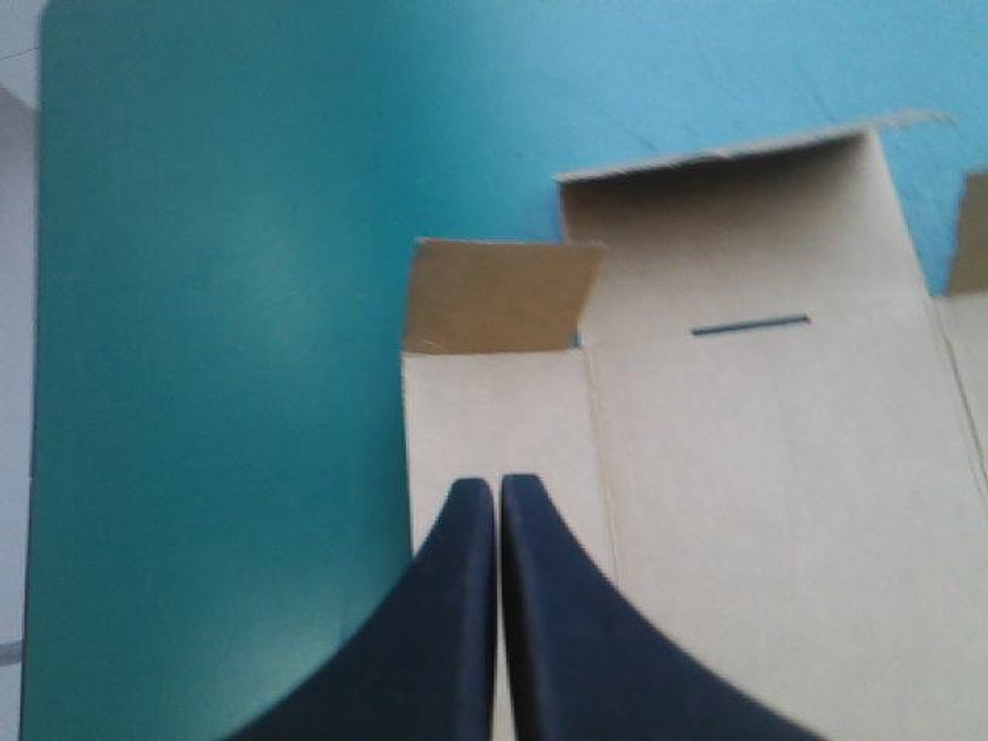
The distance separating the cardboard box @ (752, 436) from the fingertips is 10.5 inches.
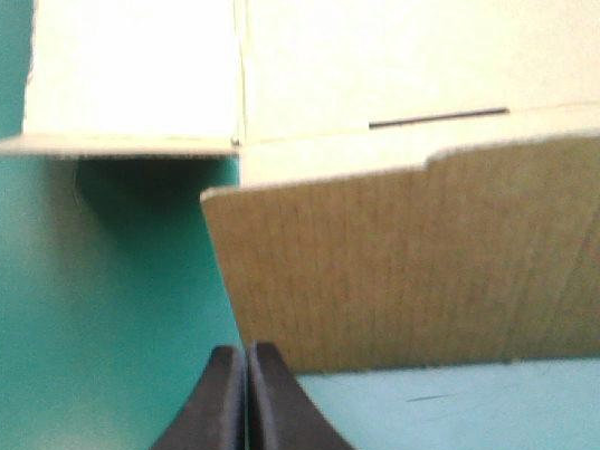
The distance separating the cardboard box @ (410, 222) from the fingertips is 2.9 inches.
